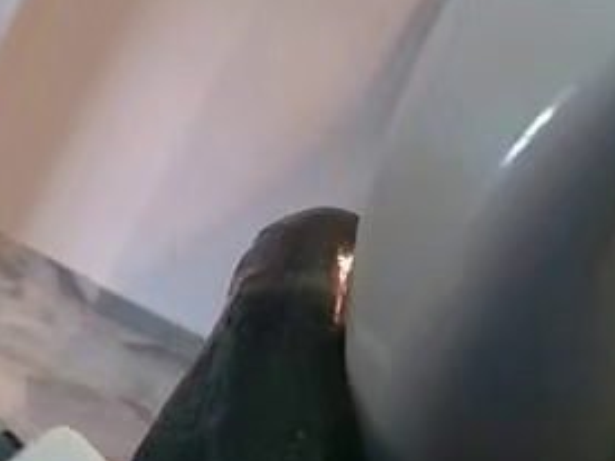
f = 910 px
What's the depth of the surface at [584, 424] in this frame in meters? Digits only.
=> 0.058
From where this photo was taken, how far away is the surface at [390, 343] in meters? Digits only.
=> 0.060
Compute the depth of the surface at [600, 368] in camera coordinates. In meters, please. Digits only.
=> 0.057
Based on this photo, what's the distance between the surface at [347, 426] and the surface at [455, 363] in meters? Digits only.
=> 0.009
How far from the camera would you say the surface at [414, 231] is in meters? Digits only.
=> 0.060
